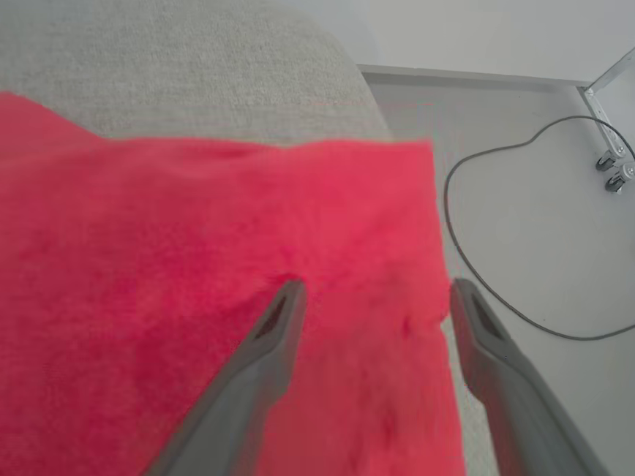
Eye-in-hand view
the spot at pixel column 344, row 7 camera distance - 21 inches
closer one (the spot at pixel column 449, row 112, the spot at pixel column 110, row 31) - the spot at pixel column 110, row 31
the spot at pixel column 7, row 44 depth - 9 inches
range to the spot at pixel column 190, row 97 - 8 inches
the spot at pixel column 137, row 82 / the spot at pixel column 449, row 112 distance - 26 inches
